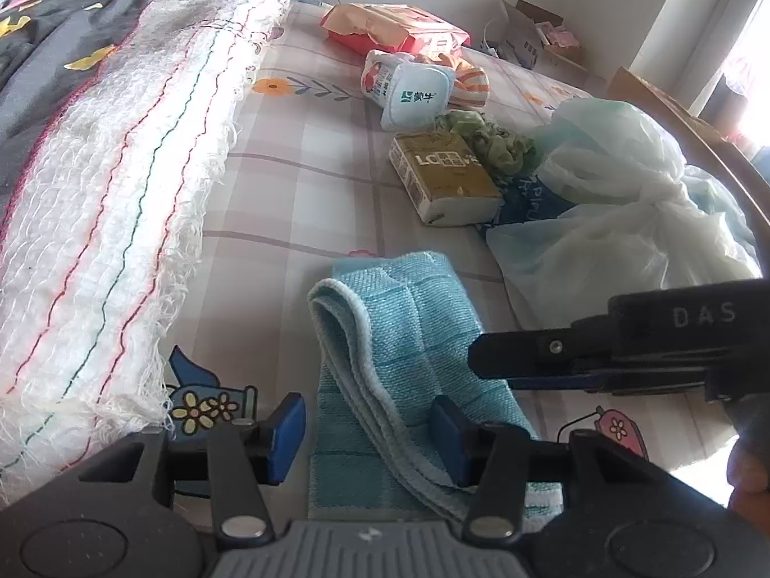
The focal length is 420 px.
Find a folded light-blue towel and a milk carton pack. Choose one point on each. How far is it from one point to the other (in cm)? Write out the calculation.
Folded light-blue towel: pixel (410, 340), depth ≈ 17.5 cm
Milk carton pack: pixel (410, 93), depth ≈ 31.1 cm
Difference in the image plane ≈ 19.0 cm
Depth difference = 31.1 − 17.5 = 13.6 cm
Distance = √(difference in the image plane² + depth difference²) = √(19.0² + 13.6²) = 23.4 cm
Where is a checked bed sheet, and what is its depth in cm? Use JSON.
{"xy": [309, 188], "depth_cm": 25.5}
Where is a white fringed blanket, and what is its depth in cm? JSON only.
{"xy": [129, 216], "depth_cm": 12.4}
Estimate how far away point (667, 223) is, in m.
0.199
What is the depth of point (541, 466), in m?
0.087
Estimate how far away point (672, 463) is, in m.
0.207
